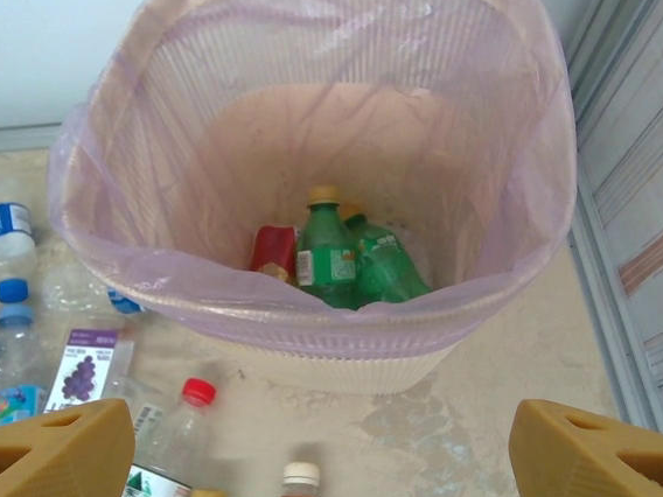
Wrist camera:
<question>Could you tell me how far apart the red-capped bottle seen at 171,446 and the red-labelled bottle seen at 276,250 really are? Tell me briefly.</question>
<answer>That's roughly 0.208 m.</answer>
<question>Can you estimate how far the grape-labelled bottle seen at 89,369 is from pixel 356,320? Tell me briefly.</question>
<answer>Just about 0.378 m.</answer>
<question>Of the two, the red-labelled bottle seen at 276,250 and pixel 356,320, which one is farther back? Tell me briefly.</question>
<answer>My answer is the red-labelled bottle seen at 276,250.</answer>
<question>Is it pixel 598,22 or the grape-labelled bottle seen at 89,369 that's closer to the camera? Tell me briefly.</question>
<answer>I'd say the grape-labelled bottle seen at 89,369.</answer>
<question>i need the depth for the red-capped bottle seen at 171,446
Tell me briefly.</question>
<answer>The red-capped bottle seen at 171,446 sits about 0.415 m away.</answer>
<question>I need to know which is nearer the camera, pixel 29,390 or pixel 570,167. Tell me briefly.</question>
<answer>Going with pixel 570,167.</answer>
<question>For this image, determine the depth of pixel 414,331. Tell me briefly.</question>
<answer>Looks like 0.186 m.</answer>
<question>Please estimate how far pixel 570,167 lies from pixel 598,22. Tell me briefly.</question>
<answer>roughly 0.443 m</answer>
